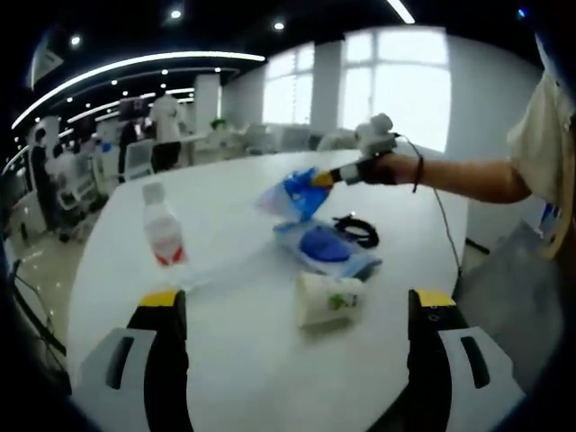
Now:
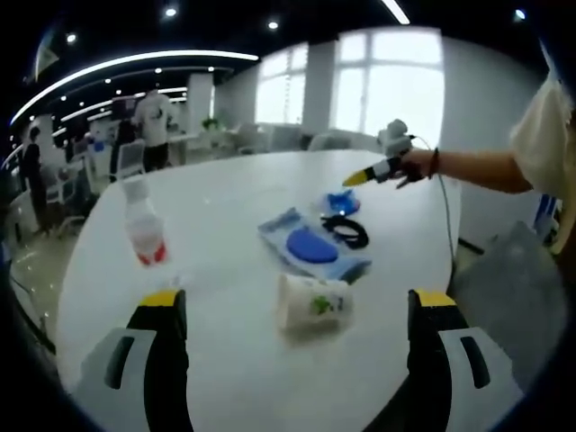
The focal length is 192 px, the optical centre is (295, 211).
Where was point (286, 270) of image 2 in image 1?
[301, 269]
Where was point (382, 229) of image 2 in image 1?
[392, 229]
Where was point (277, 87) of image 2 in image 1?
[284, 88]
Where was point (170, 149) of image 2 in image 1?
[180, 150]
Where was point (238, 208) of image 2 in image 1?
[250, 209]
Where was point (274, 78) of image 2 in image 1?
[281, 79]
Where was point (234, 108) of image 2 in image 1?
[241, 108]
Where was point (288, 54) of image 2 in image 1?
[294, 54]
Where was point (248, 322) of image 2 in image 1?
[265, 320]
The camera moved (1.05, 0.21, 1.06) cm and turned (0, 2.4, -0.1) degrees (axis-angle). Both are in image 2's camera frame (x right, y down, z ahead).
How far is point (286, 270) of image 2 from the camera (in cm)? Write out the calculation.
Same point in image 1: (301, 269)
Lens distortion: small
With the camera's turn undone = (301, 269) rotated by (0, -2.4, 0.1) degrees = (293, 269)
Parallax in x = 293 - 286 = 7 px, too small to triangulate
Depth: about 30.6 cm
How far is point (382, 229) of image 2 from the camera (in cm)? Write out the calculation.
Same point in image 1: (392, 229)
Lens distortion: too large to triangulate
Depth: about 44.8 cm
